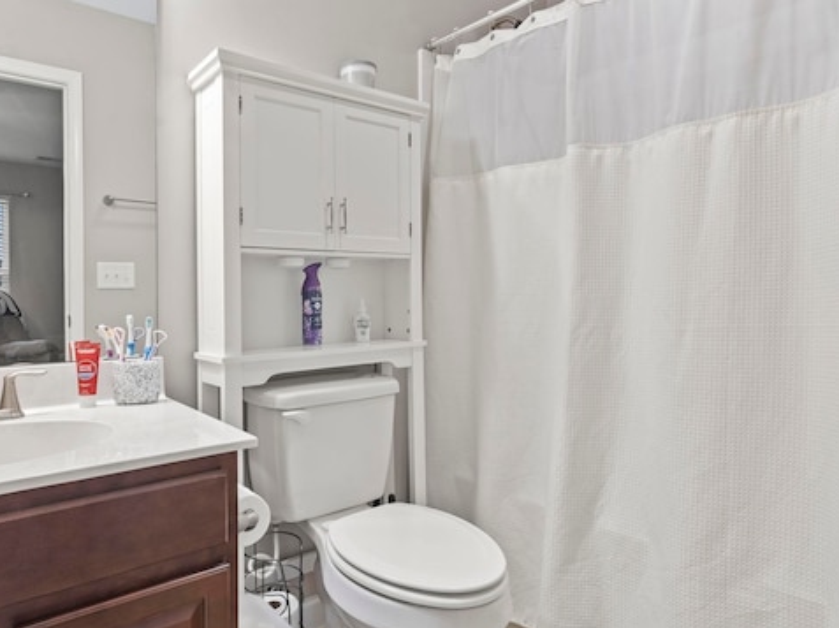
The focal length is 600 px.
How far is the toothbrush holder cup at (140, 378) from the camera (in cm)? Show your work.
Edges: (110, 381), (163, 381)
Actual span across the line of sight: about 12.1 cm
Span in pixels = 163 - 110 = 53 px
Depth = focal length * actual span / span in pixels = 600 * 12.1 / 53 = 137.0 cm
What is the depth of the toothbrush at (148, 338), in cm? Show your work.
Edges: (149, 316), (148, 359)
Actual span across the line of sight: about 10.5 cm
Span in pixels = sqrt((149 - 148)^2 + (359 - 316)^2) = 43 px
Depth = focal length * actual span / span in pixels = 600 * 10.5 / 43 = 146.5 cm
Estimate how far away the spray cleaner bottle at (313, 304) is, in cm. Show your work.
Edges: (312, 262), (312, 346)
Actual span across the line of sight: about 24.3 cm
Span in pixels = 346 - 262 = 84 px
Depth = focal length * actual span / span in pixels = 600 * 24.3 / 84 = 173.6 cm
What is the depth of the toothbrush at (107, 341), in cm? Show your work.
Edges: (104, 324), (111, 359)
Actual span across the line of sight: about 8.5 cm
Span in pixels = sqrt((111 - 104)^2 + (359 - 324)^2) = 36 px
Depth = focal length * actual span / span in pixels = 600 * 8.5 / 36 = 141.7 cm
